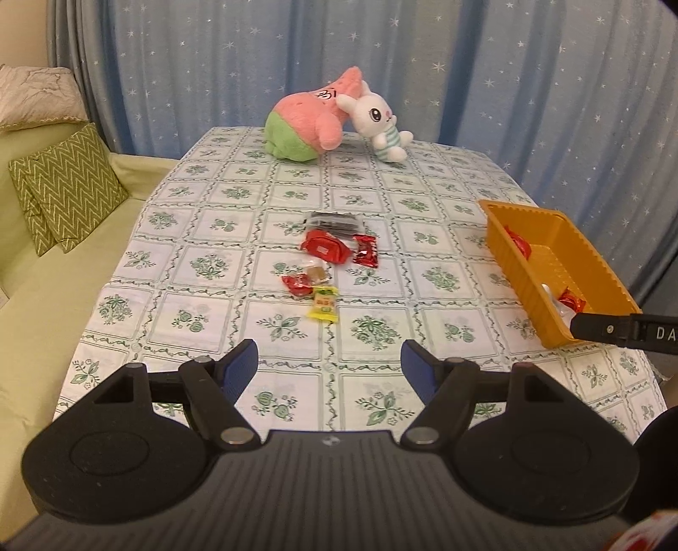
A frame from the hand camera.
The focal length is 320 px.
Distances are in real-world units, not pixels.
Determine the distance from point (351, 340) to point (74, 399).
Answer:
They're about 30.3 centimetres apart.
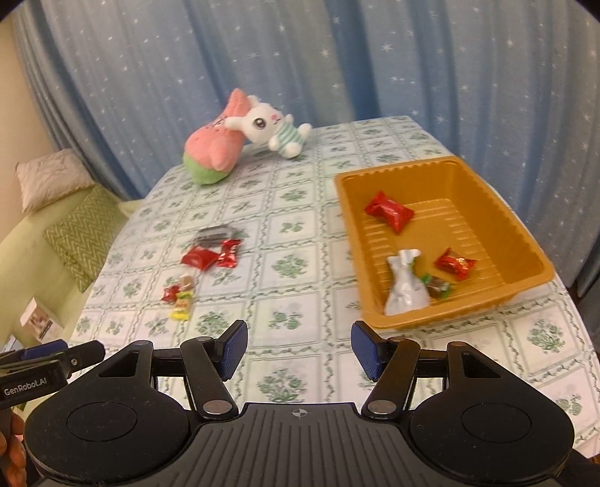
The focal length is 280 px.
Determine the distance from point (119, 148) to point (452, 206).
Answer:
They're about 145.2 centimetres apart.
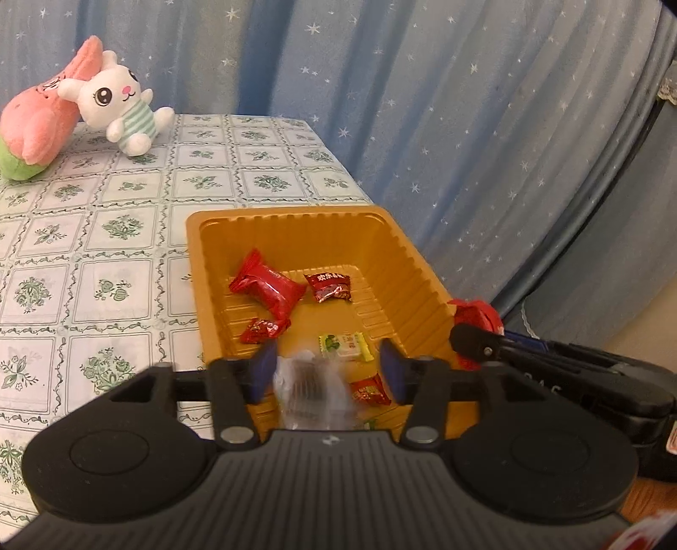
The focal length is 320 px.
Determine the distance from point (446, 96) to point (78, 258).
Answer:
They're about 79.6 centimetres apart.
